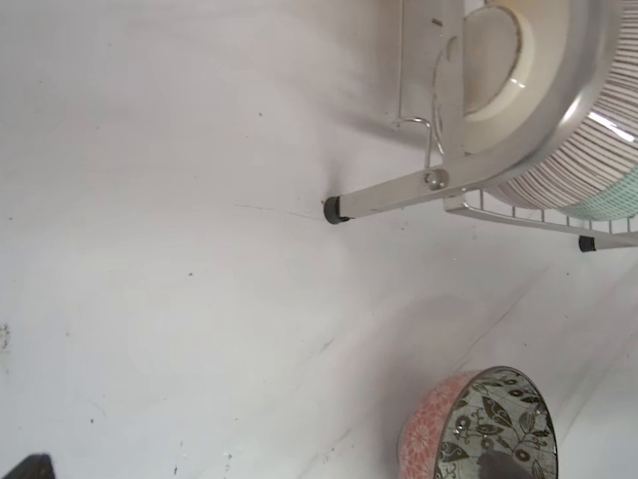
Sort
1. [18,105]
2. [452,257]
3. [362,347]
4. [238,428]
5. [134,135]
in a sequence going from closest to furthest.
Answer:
[18,105] < [134,135] < [238,428] < [362,347] < [452,257]

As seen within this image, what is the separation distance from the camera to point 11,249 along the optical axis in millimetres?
174

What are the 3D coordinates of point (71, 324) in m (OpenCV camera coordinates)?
(-0.111, 0.036, 0.186)

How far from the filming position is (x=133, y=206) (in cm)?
20.6

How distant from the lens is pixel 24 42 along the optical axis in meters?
0.180

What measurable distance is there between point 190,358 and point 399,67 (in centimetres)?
22.9

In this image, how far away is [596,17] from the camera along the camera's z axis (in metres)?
0.160

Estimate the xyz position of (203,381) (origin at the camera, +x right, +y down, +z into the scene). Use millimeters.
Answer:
(-60, 68, 222)

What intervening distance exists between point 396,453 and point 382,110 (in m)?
0.216

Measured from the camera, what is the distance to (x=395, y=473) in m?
0.298

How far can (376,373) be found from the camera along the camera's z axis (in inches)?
11.55

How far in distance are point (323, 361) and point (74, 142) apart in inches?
6.98

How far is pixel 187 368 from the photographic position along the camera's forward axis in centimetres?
21.8

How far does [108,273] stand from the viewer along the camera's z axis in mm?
197

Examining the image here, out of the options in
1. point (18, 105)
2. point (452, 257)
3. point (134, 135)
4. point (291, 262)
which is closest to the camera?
point (18, 105)

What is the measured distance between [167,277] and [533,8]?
0.666ft

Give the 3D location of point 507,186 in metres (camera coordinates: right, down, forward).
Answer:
(0.093, -0.025, 0.233)

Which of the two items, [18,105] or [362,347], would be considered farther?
[362,347]

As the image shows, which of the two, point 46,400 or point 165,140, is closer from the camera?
point 46,400

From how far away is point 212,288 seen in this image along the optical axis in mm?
228

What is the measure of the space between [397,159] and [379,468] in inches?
7.54

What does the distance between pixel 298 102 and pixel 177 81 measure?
7.7 cm

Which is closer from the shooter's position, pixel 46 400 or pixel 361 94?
pixel 46 400
